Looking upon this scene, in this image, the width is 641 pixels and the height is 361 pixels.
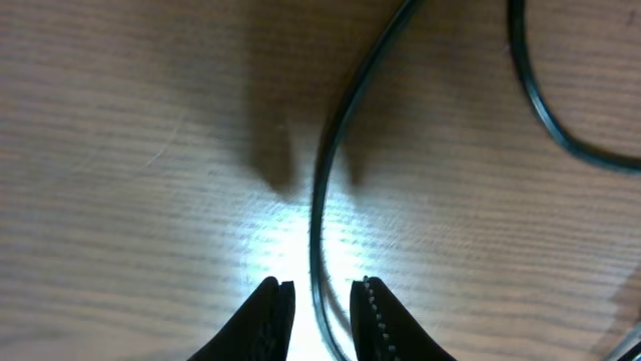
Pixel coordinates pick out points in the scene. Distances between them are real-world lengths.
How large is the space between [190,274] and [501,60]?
0.138 meters

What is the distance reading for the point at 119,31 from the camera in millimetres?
100

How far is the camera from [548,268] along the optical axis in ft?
0.438

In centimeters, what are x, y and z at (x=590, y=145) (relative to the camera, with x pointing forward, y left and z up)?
(11.5, -9.6, 1.2)

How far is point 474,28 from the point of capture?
0.101 m

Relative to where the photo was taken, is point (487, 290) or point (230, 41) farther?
point (487, 290)

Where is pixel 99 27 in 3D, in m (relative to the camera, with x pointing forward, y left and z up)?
(0.099, 0.069, 0.047)

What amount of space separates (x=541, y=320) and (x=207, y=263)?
0.482ft

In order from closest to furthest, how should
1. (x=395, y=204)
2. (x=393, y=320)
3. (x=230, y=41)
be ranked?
(x=393, y=320), (x=230, y=41), (x=395, y=204)

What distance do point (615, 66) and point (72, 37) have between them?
17.4 cm

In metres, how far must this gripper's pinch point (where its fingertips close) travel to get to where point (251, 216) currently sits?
0.043

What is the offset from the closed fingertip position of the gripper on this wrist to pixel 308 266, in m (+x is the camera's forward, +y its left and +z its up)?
(0.036, 0.005, -0.001)

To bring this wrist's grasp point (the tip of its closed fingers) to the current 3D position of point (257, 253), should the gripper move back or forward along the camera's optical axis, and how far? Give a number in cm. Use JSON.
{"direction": "forward", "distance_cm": 3.3}

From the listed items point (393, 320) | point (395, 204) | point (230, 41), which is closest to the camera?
point (393, 320)

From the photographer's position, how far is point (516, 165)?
0.118 meters

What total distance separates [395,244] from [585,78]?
0.086m

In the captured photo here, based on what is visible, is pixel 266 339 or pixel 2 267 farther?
pixel 2 267

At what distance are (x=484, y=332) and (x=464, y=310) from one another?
1.7 centimetres

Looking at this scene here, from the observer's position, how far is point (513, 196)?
122 mm

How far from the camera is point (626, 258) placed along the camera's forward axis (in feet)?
0.434

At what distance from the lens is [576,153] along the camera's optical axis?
11.6 cm

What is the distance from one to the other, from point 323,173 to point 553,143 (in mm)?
83

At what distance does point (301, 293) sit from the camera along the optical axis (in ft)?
0.445

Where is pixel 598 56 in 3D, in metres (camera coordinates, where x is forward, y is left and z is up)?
(0.105, -0.090, 0.040)

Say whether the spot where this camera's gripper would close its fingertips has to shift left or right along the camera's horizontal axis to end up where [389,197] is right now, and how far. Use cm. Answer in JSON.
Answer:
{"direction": "right", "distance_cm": 2.6}

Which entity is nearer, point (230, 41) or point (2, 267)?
point (230, 41)

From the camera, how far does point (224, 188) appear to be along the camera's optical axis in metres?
0.119
